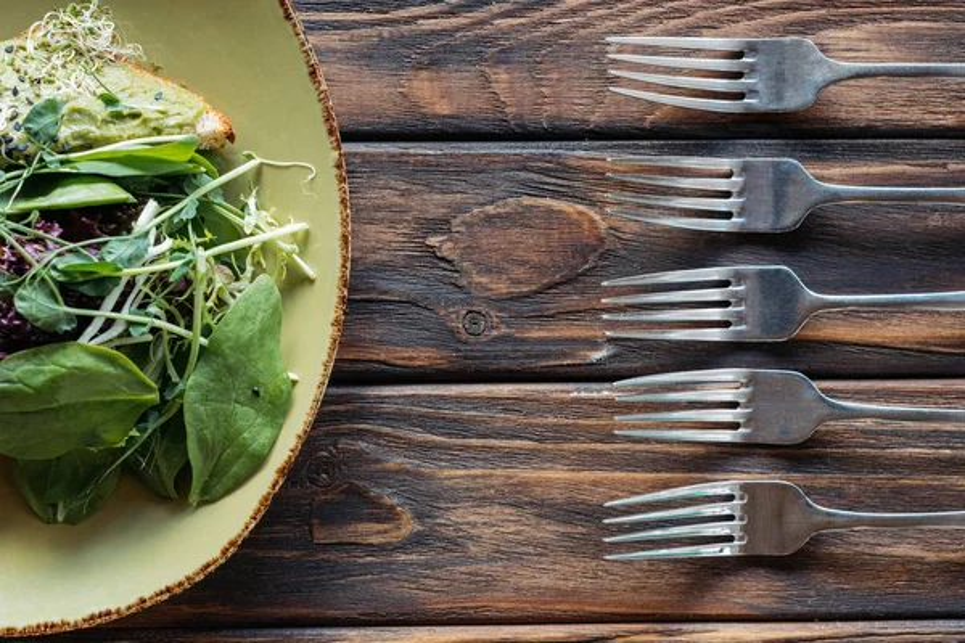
length (the fork tine at pixel (679,315)): 4.8 cm
true length of the leafy green at pixel (237,394): 7.3 cm
the fork tine at pixel (679,315) width, estimated: 0.4 cm
the leafy green at pixel (237,394) width across: 3.2 cm
est. distance the fork tine at pixel (679,315) to the leafy green at pixel (237,394): 15.0 cm
